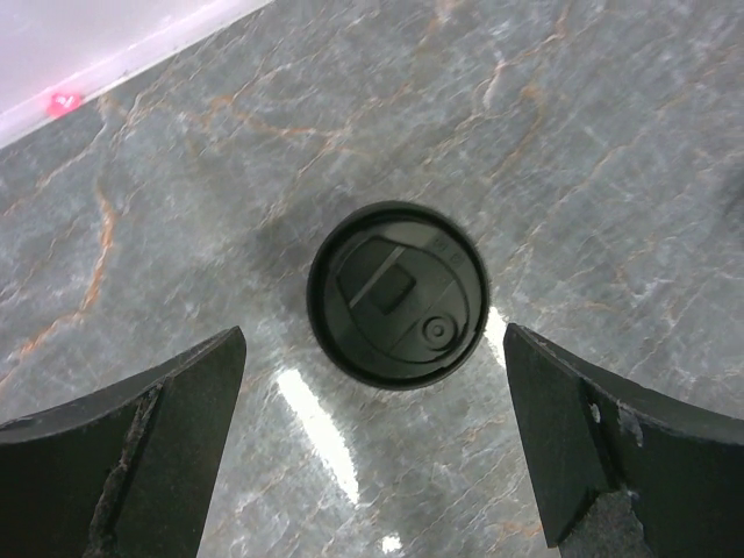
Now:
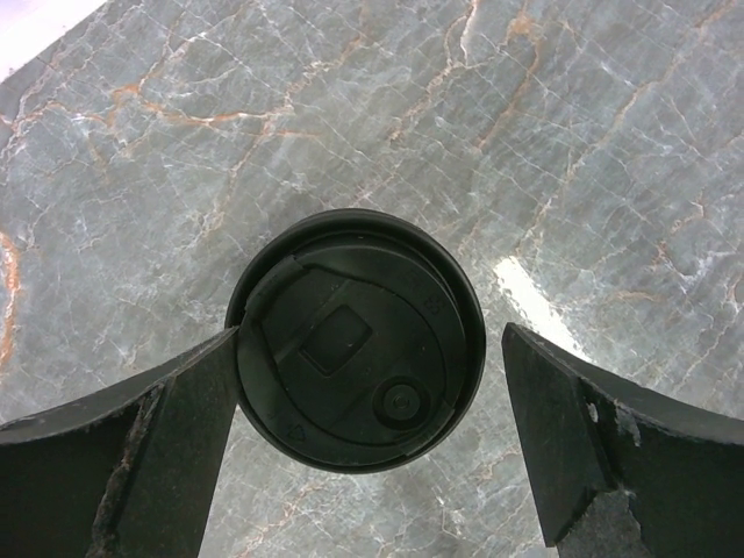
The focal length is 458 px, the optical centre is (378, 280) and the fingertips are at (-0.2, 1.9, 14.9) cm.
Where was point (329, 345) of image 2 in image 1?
[386, 293]
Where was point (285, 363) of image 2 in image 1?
[356, 307]
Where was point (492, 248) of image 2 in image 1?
[492, 257]
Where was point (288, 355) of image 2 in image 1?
[359, 301]
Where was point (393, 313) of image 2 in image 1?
[432, 270]
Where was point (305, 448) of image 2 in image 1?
[372, 367]
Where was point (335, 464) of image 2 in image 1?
[393, 377]
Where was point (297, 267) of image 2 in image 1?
[365, 238]
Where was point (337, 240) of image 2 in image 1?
[392, 220]
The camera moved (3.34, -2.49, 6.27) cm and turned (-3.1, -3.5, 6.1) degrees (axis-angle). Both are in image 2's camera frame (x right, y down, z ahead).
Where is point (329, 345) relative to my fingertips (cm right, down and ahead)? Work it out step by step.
In image 1: (386, 293)
Lens distortion: small
Corrected for the turn = (386, 293) rotated by (3.1, 3.5, -6.1) degrees = (414, 266)
Parallax in x = 414 - 329 = 85 px
Pixels from centre = 414 - 378 = 36 px
Depth = (focal length × move right - pixels from centre × move ahead) / parallax = (458 × 3.34 - 36 × 6.27) / 85 = (1529.72 - 225.72) / 85 = 1304 / 85 = 15.3 cm
Right of the camera = (x - centre x) × depth / focal length = (329 - 378) × 15.3 / 458 = -1.6 cm
Down from the camera = (y - centre y) × depth / focal length = (345 - 280) × 15.3 / 458 = 2.2 cm
From the fingertips = (right, down, depth) - fingertips = (-1.6, 2.2, 15.3) - (-0.2, 1.9, 14.9) = (-1.4, 0.3, 0.4) cm
Between the fingers? yes
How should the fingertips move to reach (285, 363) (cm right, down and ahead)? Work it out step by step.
In image 1: (356, 307)
Lens distortion: small
Corrected for the turn = (356, 307) rotated by (3.1, 3.5, -6.1) degrees = (386, 283)
Parallax in x = 386 - 285 = 101 px
Pixels from centre = 386 - 378 = 8 px
Depth = (focal length × move right - pixels from centre × move ahead) / parallax = (458 × 3.34 - 8 × 6.27) / 101 = (1529.72 - 50.16) / 101 = 1479.56 / 101 = 14.6 cm
Right of the camera = (x - centre x) × depth / focal length = (285 - 378) × 14.6 / 458 = -3.0 cm
Down from the camera = (y - centre y) × depth / focal length = (363 - 280) × 14.6 / 458 = 2.6 cm
From the fingertips = (right, down, depth) - fingertips = (-3.0, 2.6, 14.6) - (-0.2, 1.9, 14.9) = (-2.8, 0.7, -0.3) cm
Between the fingers? maybe
